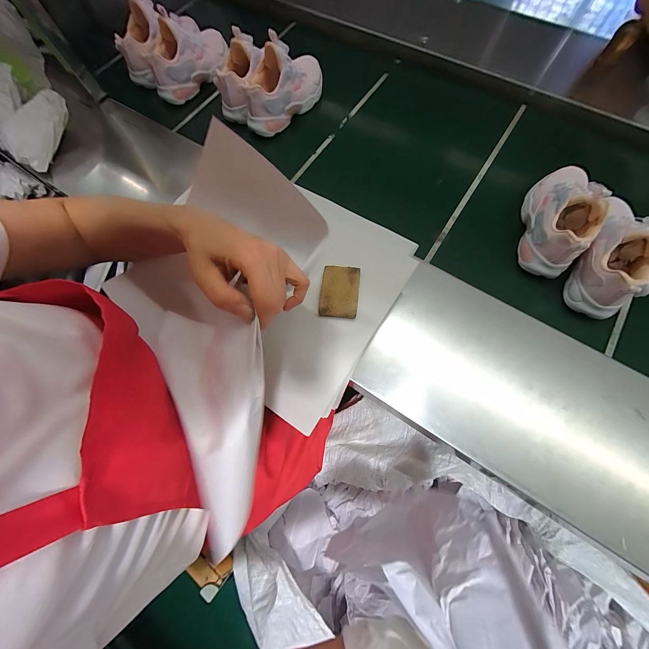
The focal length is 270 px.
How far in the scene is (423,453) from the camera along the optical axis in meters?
0.50

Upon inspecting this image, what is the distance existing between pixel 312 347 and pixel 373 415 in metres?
0.28

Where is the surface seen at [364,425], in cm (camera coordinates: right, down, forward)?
(8.1, 20.6, 55.9)

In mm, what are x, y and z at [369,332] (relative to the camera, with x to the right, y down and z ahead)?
(58, 10, 355)

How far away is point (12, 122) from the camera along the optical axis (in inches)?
20.16

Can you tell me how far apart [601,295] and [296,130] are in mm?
661

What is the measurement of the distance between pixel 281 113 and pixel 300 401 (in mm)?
594

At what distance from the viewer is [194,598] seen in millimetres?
481

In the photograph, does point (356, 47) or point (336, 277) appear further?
point (356, 47)

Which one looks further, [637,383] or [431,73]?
[431,73]

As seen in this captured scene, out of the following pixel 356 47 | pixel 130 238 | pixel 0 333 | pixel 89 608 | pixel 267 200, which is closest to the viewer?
pixel 89 608

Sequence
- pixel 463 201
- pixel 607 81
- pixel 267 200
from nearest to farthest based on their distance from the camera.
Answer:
pixel 267 200, pixel 463 201, pixel 607 81

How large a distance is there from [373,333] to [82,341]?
0.29 meters

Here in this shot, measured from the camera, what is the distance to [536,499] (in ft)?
1.14

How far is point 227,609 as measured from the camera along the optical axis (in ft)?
1.56

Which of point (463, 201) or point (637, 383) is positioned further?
point (463, 201)

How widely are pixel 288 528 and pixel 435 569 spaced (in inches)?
14.24

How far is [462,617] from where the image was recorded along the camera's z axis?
0.23 meters

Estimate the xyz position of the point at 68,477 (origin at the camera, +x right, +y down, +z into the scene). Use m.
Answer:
(-0.150, 0.090, 0.161)

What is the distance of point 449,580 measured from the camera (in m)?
0.26

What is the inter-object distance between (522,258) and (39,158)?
0.91 meters

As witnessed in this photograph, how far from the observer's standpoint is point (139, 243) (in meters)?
0.31

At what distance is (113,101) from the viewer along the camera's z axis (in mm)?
603
